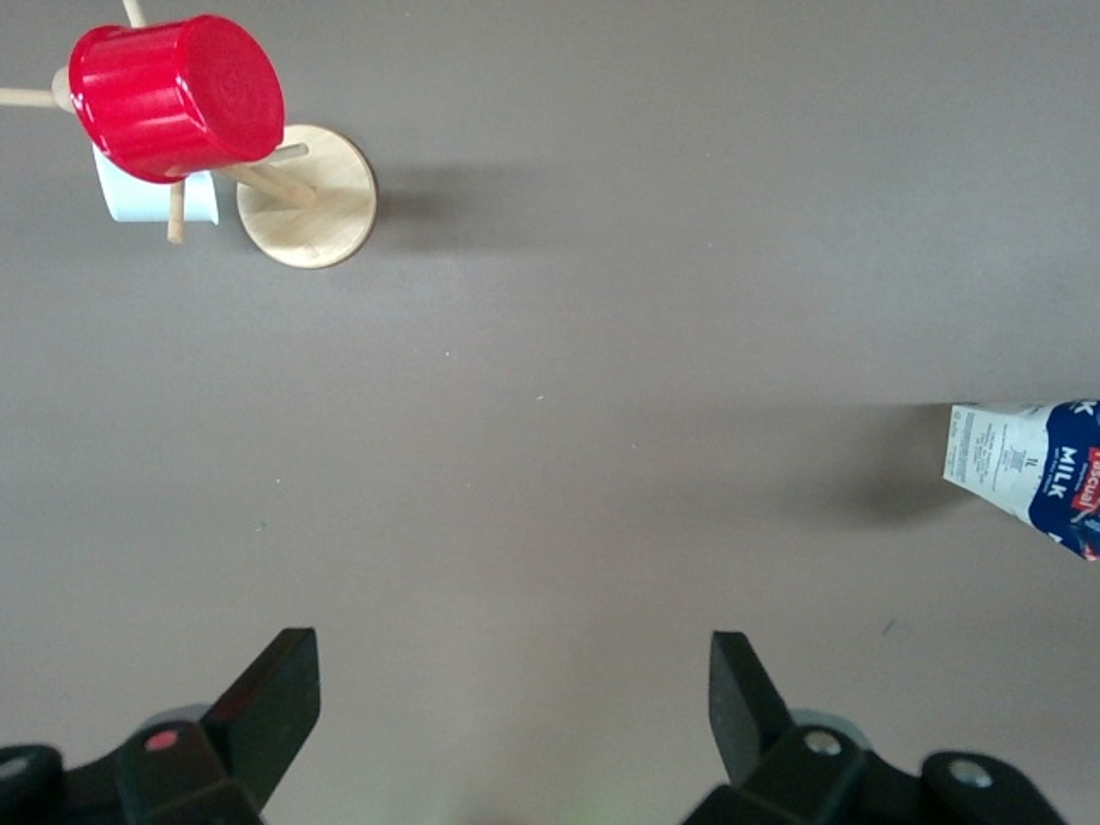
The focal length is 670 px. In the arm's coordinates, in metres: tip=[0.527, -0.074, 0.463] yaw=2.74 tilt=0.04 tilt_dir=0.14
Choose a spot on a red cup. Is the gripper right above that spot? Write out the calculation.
Red cup: at (174, 98)
Going straight down, the gripper lands at: (560, 433)
Gap right in the picture: about -0.167 m
Gap up in the picture: about 0.197 m
Picture right, in the arm's axes = (cos(yaw), sin(yaw)) = (cos(2.74), sin(2.74)) = (-0.920, 0.391)
Picture up, in the arm's axes = (-sin(yaw), cos(yaw)) = (-0.391, -0.920)
Move = gap right * picture right + gap up * picture up = -0.167 * (-0.920, 0.391) + 0.197 * (-0.391, -0.920) = (0.077, -0.247) m
Goal = tip + move = (0.527, -0.074) + (0.077, -0.247) = (0.604, -0.321) m
Length of the move = sqrt(0.077^2 + (-0.247)^2) = 0.259 m
Lined up (within 0.02 m)? 0.259 >= 0.02, so no
